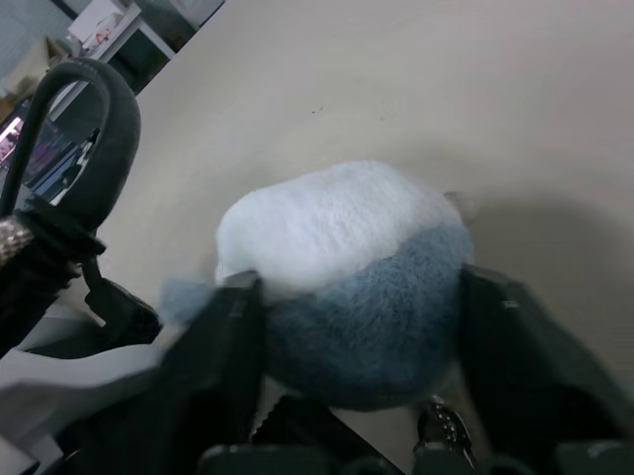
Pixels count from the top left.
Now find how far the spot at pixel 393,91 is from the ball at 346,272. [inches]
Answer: Approximately 6.2 in
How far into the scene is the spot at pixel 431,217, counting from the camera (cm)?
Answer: Approximately 9.3 cm
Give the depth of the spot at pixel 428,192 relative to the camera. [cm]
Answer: Approximately 10.0 cm
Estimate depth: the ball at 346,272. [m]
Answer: Approximately 0.085 m
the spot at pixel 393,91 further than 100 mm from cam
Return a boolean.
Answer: True
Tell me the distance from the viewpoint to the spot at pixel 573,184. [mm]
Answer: Approximately 128 mm
